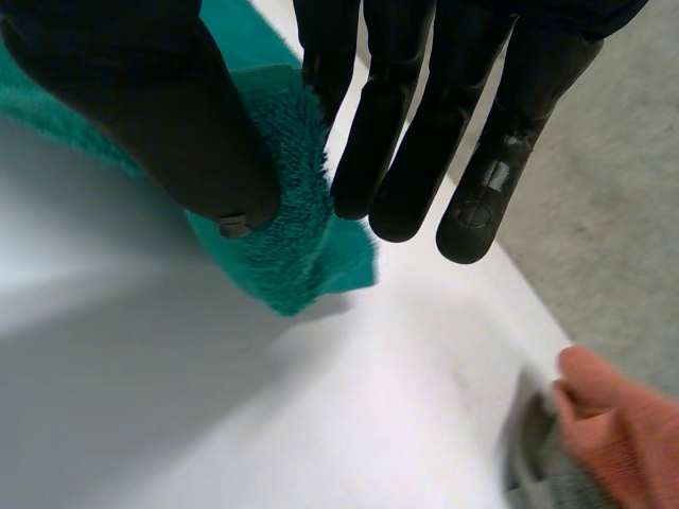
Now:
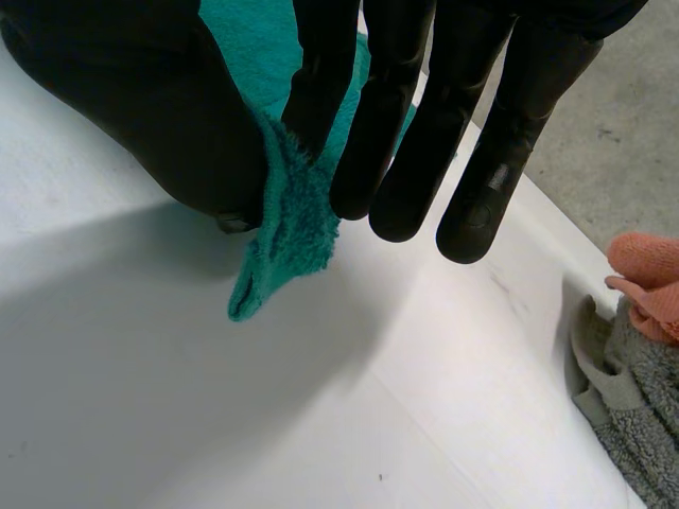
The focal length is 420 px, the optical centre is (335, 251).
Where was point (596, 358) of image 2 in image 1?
[531, 457]
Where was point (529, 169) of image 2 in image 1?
[511, 249]
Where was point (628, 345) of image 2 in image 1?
[557, 452]
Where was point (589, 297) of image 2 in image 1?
[539, 393]
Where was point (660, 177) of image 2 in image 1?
[623, 277]
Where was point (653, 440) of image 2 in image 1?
out of view
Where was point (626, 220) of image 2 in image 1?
[591, 310]
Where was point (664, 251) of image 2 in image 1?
[595, 377]
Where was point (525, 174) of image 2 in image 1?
[506, 253]
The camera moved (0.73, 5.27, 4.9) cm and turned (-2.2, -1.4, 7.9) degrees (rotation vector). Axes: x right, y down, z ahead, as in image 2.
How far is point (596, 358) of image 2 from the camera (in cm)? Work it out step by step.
Match in image 1: (531, 457)
Lens distortion: small
With the camera's turn undone = (531, 457) rotated by (2.2, 1.4, -7.9) degrees = (566, 411)
Parallax in y = 411 − 358 = 53 px
Pixels from centre = 411 − 251 = 160 px
Depth = (focal length × move down − pixels from centre × move ahead) / parallax = (420 × 5.27 − 160 × 4.9) / 53 = (2213.4 − 784) / 53 = 1429.4 / 53 = 27.0 cm
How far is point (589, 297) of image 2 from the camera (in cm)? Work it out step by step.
Match in image 1: (539, 393)
Lens distortion: small
With the camera's turn undone = (539, 393) rotated by (2.2, 1.4, -7.9) degrees = (566, 347)
Parallax in y = 347 − 297 = 50 px
Pixels from centre = 347 − 251 = 96 px
Depth = (focal length × move down − pixels from centre × move ahead) / parallax = (420 × 5.27 − 96 × 4.9) / 50 = (2213.4 − 470.4) / 50 = 1743 / 50 = 34.9 cm
